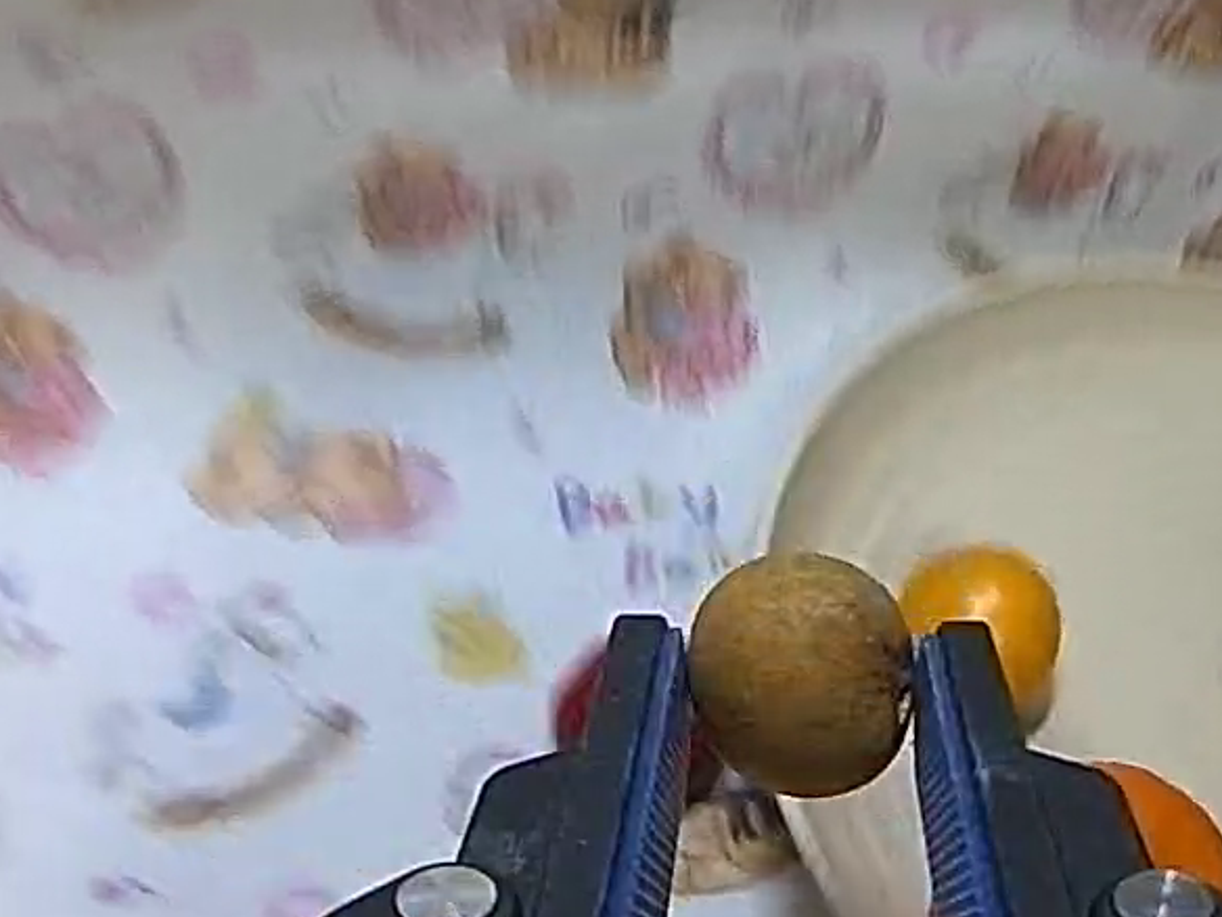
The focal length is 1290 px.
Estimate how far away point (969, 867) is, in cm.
8.3
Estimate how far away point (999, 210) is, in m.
0.273
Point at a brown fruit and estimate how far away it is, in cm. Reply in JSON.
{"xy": [796, 641], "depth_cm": 11.7}
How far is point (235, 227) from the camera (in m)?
0.218
